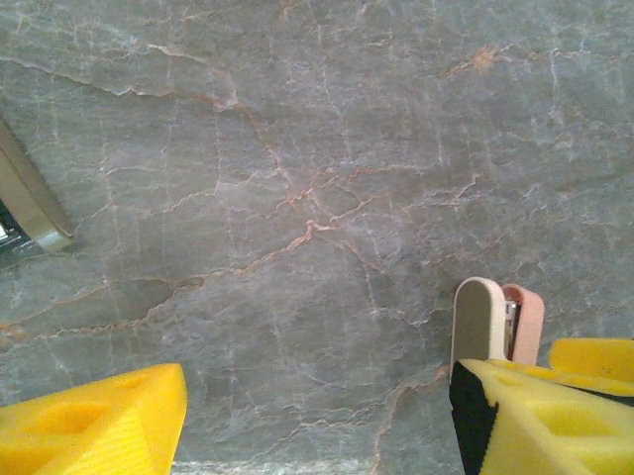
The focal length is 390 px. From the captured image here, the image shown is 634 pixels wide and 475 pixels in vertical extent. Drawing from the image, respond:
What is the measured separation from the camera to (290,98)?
0.608ft

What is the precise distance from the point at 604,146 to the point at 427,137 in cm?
15.1

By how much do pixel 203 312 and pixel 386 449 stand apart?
113 millimetres

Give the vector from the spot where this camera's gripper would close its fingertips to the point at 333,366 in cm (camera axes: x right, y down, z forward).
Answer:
(0.9, 2.6, 8.9)

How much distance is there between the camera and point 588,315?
0.250 metres

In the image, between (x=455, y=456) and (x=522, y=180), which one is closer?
(x=455, y=456)

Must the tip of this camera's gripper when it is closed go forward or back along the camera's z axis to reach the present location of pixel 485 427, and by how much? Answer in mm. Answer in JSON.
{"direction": "back", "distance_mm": 19}

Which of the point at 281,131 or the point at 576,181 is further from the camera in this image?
the point at 576,181

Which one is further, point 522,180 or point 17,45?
point 522,180

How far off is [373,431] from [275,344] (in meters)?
0.067

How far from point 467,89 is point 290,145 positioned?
11.8cm

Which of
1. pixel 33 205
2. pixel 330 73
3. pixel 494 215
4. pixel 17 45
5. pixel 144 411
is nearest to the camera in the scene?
pixel 144 411

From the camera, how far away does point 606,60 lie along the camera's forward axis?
10.91 inches

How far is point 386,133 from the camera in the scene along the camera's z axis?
0.204 metres

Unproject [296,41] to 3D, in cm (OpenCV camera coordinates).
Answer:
(-0.8, -9.6, 18.9)

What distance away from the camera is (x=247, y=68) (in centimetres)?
17.8

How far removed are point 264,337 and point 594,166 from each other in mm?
251

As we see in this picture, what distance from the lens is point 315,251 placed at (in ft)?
0.603

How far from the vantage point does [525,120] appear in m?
0.242

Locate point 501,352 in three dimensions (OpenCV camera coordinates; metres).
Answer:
(0.092, 0.055, 0.187)

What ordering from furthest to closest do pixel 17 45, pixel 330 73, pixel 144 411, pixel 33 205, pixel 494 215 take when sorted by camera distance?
pixel 494 215 > pixel 330 73 > pixel 17 45 > pixel 33 205 > pixel 144 411

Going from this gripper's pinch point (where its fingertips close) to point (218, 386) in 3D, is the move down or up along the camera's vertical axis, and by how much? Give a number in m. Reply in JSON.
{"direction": "down", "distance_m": 0.028}

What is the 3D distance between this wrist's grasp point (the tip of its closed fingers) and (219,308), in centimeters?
8.3

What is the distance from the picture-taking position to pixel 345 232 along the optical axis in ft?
0.625

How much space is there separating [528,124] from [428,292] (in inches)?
5.14

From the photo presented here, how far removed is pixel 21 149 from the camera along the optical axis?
0.143 metres

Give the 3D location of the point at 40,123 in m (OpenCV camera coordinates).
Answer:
(-0.103, -0.044, 0.147)
